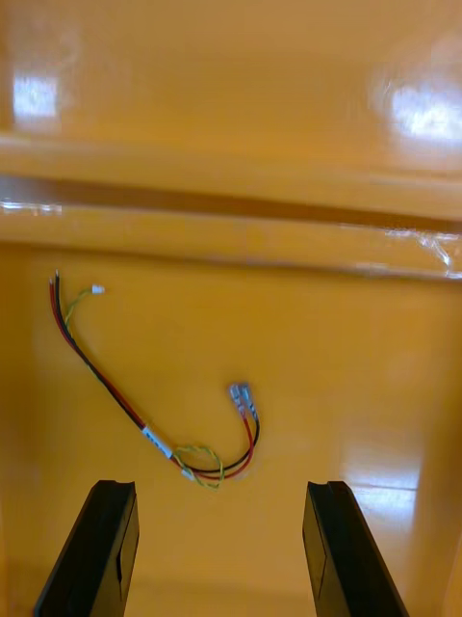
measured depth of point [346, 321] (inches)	8.2
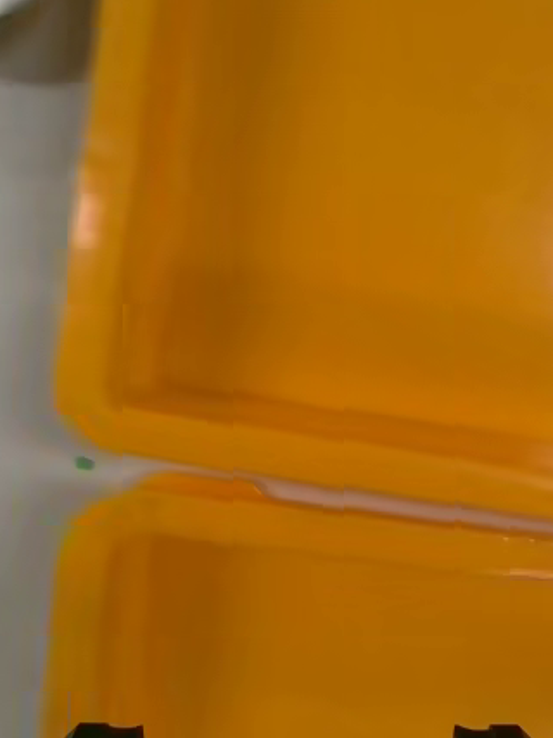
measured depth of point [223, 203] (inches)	11.2
